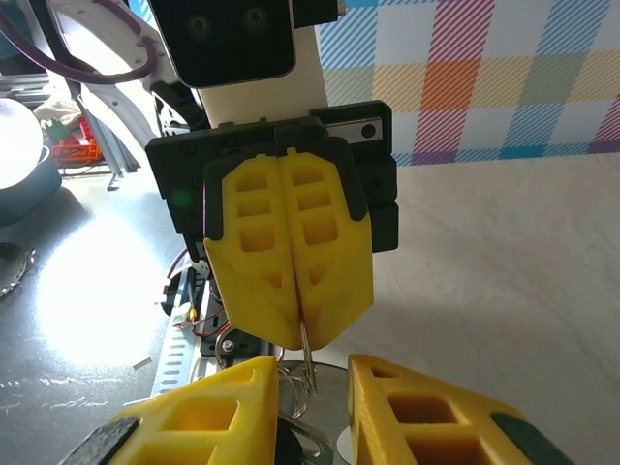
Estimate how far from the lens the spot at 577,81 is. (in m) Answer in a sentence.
The camera sees the spot at 577,81 at a depth of 0.651 m.
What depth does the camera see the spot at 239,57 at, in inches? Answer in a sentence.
The depth of the spot at 239,57 is 5.0 in.
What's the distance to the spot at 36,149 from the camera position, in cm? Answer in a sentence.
Seen from the camera, the spot at 36,149 lies at a depth of 56.7 cm.
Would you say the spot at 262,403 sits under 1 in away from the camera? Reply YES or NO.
NO.
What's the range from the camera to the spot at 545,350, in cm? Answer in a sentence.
Relative to the camera, the spot at 545,350 sits at a depth of 42.9 cm.
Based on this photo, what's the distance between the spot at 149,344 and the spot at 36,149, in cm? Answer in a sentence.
The real-world distance between the spot at 149,344 and the spot at 36,149 is approximately 35.5 cm.
